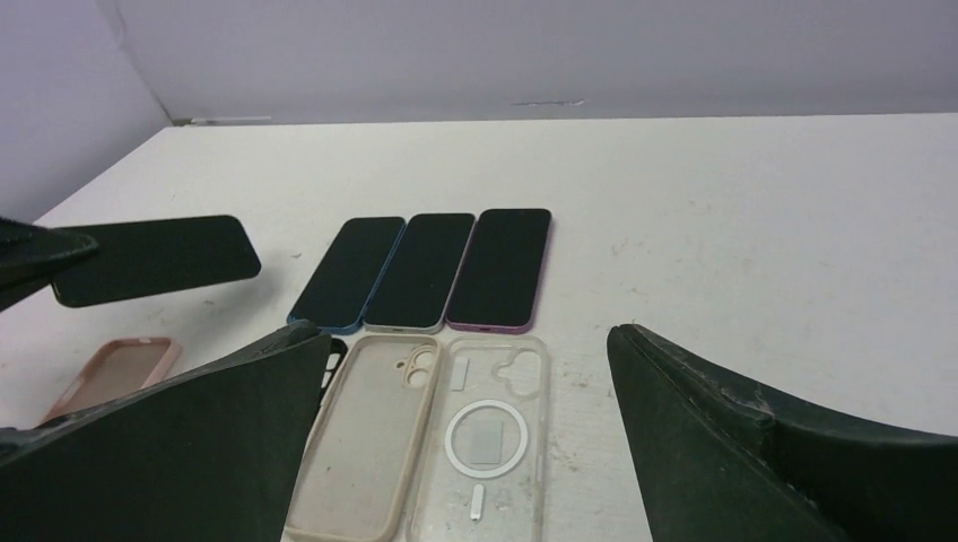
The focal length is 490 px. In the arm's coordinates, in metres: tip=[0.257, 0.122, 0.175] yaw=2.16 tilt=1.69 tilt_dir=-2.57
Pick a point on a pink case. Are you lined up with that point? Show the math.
Pink case: pixel (131, 361)
Spot straight below the gripper: (528, 537)
Offset right in the picture ≈ -0.338 m
Offset up in the picture ≈ 0.162 m
Picture right, in the arm's axes = (cos(yaw), sin(yaw)) = (cos(2.16), sin(2.16)) = (-0.556, 0.831)
Picture up, in the arm's axes = (-sin(yaw), cos(yaw)) = (-0.831, -0.556)
Move = offset right × picture right + offset up × picture up = -0.338 × (-0.556, 0.831) + 0.162 × (-0.831, -0.556) = (0.053, -0.371) m
Goal = tip + move = (0.257, 0.122) + (0.053, -0.371) = (0.310, -0.249) m
Length of the move = √(0.053² + (-0.371)²) = 0.375 m
Lined up (within 0.02 m)? 0.375 ≥ 0.02, so no
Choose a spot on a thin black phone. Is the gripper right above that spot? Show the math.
Thin black phone: pixel (497, 285)
Spot straight below the gripper: (528, 537)
Offset right in the picture ≈ -0.009 m
Offset up in the picture ≈ 0.195 m
Picture right, in the arm's axes = (cos(yaw), sin(yaw)) = (cos(2.16), sin(2.16)) = (-0.556, 0.831)
Picture up, in the arm's axes = (-sin(yaw), cos(yaw)) = (-0.831, -0.556)
Move = offset right × picture right + offset up × picture up = -0.009 × (-0.556, 0.831) + 0.195 × (-0.831, -0.556) = (-0.157, -0.116) m
Goal = tip + move = (0.257, 0.122) + (-0.157, -0.116) = (0.100, 0.006) m
Length of the move = √((-0.157)² + (-0.116)²) = 0.195 m
Lined up (within 0.02 m)? 0.195 ≥ 0.02, so no
